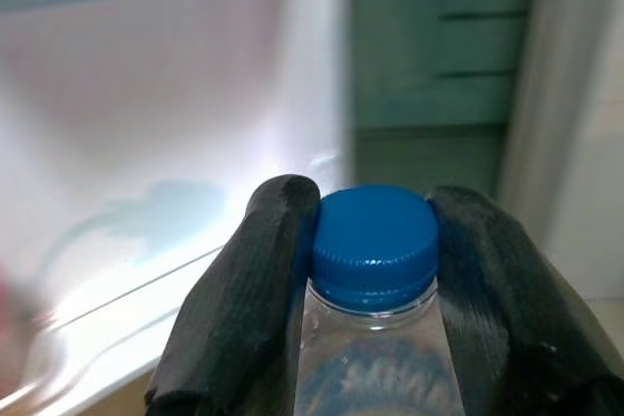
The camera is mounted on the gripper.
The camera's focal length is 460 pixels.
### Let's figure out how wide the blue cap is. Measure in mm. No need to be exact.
approx. 23 mm

